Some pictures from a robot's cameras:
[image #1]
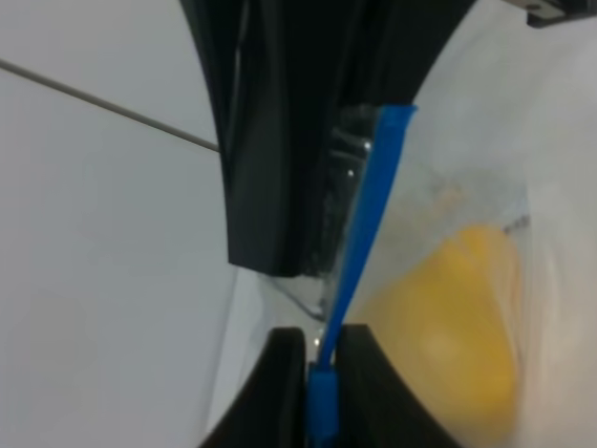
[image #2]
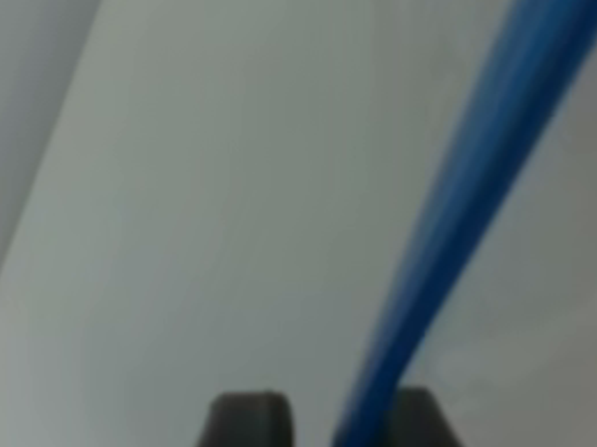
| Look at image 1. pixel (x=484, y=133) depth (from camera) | 33.5 centimeters |
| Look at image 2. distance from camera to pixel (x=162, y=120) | 39.1 centimeters |
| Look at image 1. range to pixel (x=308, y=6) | 10.9 centimeters |
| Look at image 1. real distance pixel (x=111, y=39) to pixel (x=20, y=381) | 26.7 centimeters |
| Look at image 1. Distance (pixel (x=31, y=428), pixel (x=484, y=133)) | 39.5 centimeters |
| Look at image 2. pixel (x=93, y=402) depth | 39.4 centimeters |
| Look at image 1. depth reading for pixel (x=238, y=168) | 13.5 centimeters |
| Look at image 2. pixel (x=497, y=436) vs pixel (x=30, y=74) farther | pixel (x=30, y=74) |
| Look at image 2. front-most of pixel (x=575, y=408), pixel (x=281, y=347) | pixel (x=575, y=408) |
